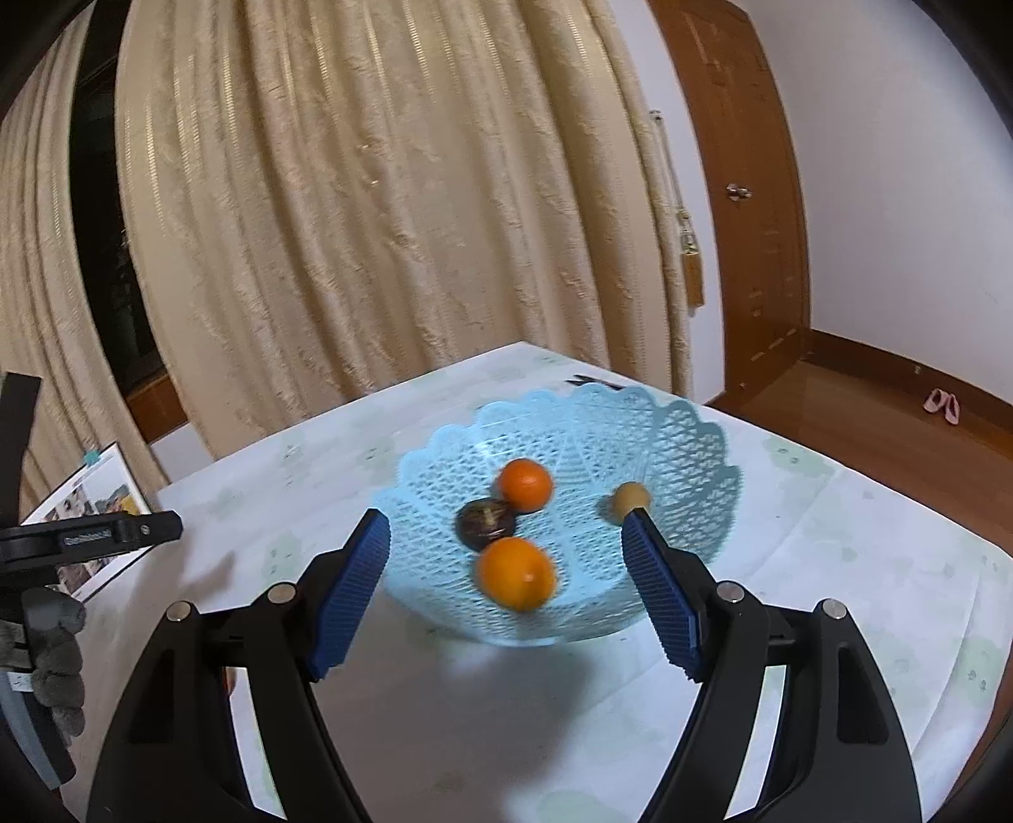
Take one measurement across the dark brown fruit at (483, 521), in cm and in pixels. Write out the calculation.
Actual size ≈ 3.8 cm
Edge pixels: (457, 535), (511, 508)
Size in the image = √((511 - 457)² + (535 - 508)²) = 60 px
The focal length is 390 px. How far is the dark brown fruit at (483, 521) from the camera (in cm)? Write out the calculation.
Distance from the camera = focal length · actual size / size in the image = 390 · 3.8 / 60 = 24.7 cm
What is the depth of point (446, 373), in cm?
55.1
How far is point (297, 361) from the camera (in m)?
0.689
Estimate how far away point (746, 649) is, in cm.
5.1
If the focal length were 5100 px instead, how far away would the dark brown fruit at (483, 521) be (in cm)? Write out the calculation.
Distance from the camera = focal length · actual size / size in the image = 5100 · 3.8 / 60 = 323.0 cm
